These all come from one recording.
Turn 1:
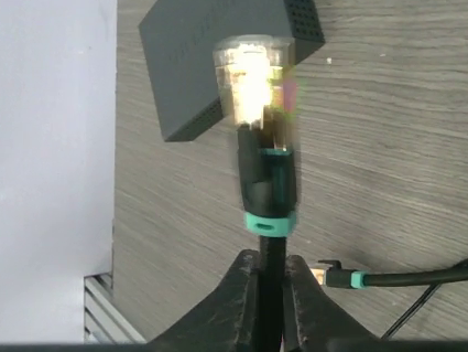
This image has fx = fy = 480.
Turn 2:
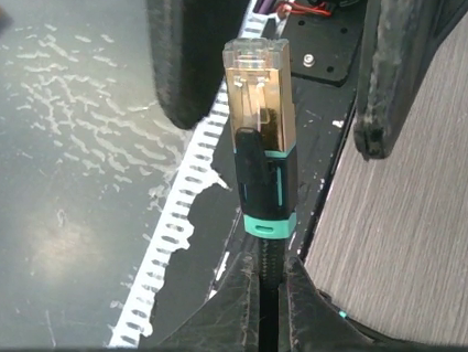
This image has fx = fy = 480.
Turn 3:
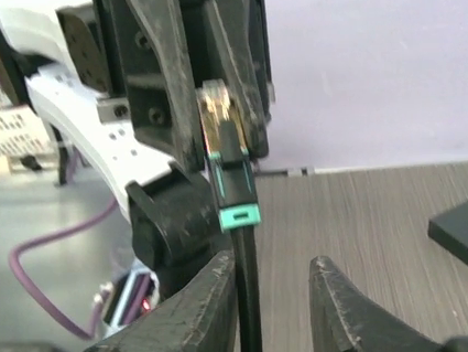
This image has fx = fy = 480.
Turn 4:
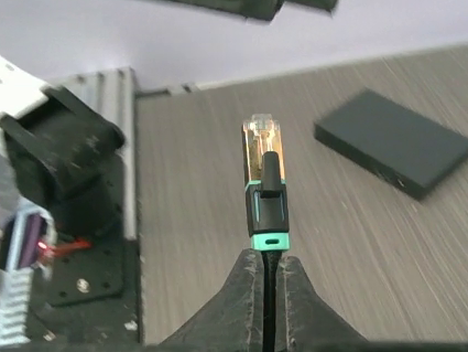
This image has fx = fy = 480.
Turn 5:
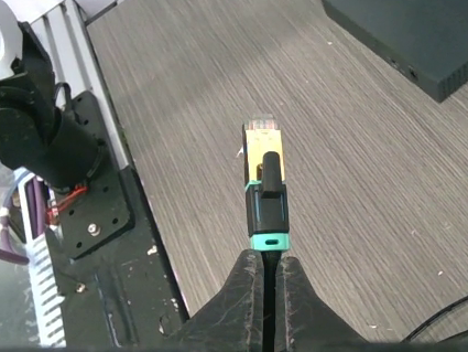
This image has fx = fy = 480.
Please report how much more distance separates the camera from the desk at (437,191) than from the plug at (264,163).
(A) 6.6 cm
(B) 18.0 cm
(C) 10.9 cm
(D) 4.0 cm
(B)
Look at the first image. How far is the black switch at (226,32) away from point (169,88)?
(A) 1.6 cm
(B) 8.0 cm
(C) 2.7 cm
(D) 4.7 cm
(B)
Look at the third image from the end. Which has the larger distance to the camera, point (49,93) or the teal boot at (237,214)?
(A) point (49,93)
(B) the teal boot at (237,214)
(A)
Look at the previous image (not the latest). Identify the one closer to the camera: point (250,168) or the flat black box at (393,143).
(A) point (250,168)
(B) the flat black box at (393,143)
(A)
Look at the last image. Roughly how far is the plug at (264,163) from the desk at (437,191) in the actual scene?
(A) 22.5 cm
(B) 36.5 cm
(A)
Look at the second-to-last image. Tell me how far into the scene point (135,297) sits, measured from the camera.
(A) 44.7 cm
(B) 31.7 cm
(A)
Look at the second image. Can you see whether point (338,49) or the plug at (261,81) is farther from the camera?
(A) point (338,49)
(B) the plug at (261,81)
(A)
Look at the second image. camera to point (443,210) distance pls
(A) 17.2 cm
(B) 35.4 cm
(B)
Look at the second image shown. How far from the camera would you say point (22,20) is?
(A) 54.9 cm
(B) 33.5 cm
(A)
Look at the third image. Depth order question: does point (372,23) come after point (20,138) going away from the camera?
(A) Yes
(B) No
(B)
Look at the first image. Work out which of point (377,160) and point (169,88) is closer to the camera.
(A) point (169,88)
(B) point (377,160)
(B)
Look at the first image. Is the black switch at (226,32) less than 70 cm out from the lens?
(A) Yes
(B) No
(A)
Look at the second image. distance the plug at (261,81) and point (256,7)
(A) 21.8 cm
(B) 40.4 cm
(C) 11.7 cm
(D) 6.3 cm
(B)
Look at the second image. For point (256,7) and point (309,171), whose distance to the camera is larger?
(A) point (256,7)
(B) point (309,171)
(A)
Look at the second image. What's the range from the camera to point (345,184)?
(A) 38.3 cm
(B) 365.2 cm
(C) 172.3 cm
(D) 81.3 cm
(A)
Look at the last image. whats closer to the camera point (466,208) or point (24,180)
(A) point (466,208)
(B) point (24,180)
(A)
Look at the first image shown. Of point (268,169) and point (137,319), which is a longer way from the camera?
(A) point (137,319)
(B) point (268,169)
(A)
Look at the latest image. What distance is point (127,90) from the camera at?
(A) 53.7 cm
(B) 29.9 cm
(A)
